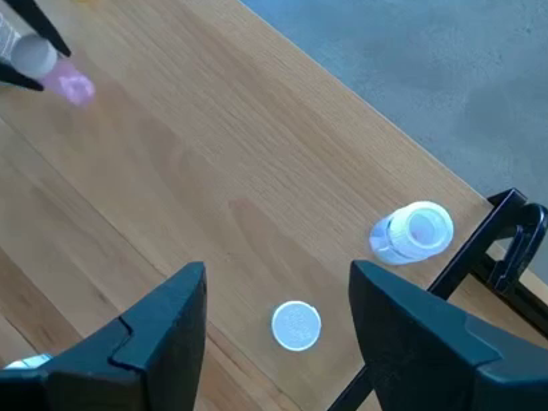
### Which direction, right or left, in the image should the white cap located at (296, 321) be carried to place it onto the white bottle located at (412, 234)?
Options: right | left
right

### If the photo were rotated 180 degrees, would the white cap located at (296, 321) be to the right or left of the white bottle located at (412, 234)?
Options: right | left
right

